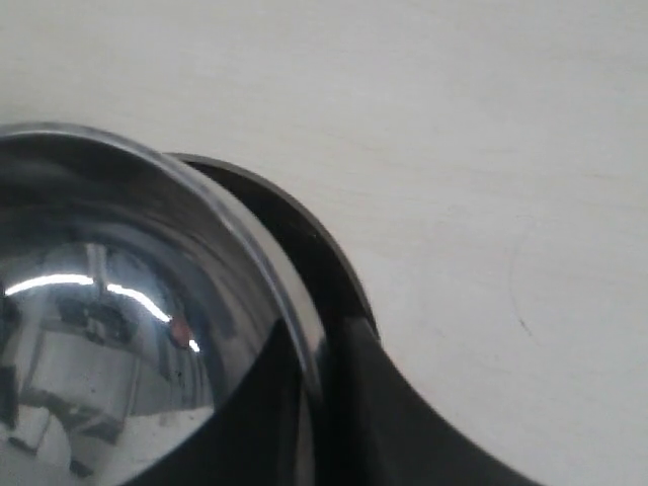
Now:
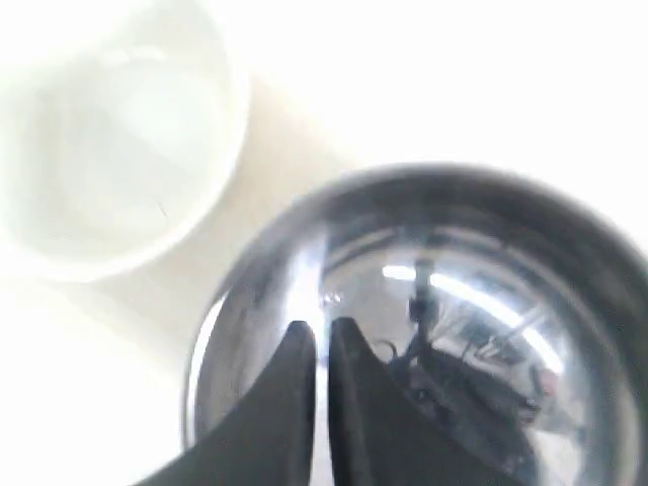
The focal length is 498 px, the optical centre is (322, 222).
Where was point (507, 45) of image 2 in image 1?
[215, 40]
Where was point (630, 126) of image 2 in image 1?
[337, 86]
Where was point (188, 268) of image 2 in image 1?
out of view
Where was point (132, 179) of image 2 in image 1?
out of view
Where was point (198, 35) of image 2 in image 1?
out of view
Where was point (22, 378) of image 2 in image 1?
out of view
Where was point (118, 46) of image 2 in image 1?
out of view
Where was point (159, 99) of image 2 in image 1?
out of view
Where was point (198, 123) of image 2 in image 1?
out of view
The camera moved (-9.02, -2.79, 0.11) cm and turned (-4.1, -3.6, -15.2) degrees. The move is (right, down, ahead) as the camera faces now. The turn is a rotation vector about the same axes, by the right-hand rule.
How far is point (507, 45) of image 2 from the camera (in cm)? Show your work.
Same point in image 1: (215, 40)
Lens distortion: small
Without the rotation = (215, 40) rotated by (4.1, 3.6, 15.2) degrees = (301, -18)
Shift in x = 301 − 507 = -206 px
Pixels from centre = 301 − 322 = -21 px
Depth = (focal length × move right − pixels from centre × move ahead) / shift = (498 × (-9.02) − (-21) × 0.11) / (-206) = (-4491.96 − (-2.31)) / (-206) = -4489.65 / (-206) = 21.8 cm
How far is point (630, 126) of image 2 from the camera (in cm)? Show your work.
Same point in image 1: (337, 86)
Lens distortion: small
Without the rotation = (337, 86) rotated by (4.1, 3.6, 15.2) degrees = (410, 60)
Shift in x = 410 − 630 = -220 px
Pixels from centre = 410 − 322 = 88 px
Depth = (focal length × move right − pixels from centre × move ahead) / shift = (498 × (-9.02) − 88 × 0.11) / (-220) = (-4491.96 − 9.68) / (-220) = -4501.64 / (-220) = 20.5 cm
